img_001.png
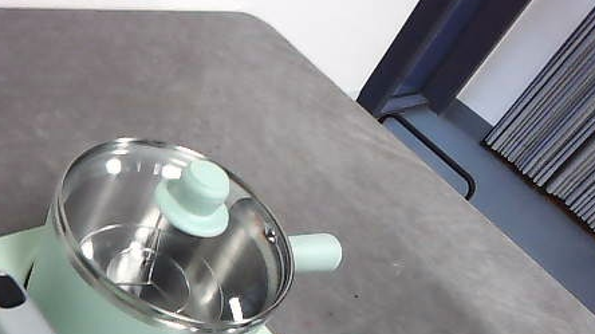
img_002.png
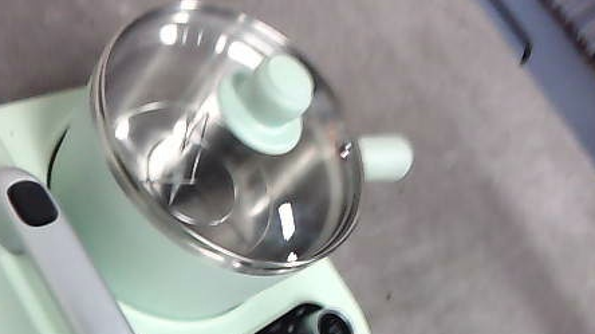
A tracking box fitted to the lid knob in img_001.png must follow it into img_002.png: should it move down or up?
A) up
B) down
A
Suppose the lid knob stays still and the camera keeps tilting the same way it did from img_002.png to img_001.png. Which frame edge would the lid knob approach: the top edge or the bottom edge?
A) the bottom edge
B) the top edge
A
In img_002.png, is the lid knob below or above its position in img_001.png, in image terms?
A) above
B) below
A
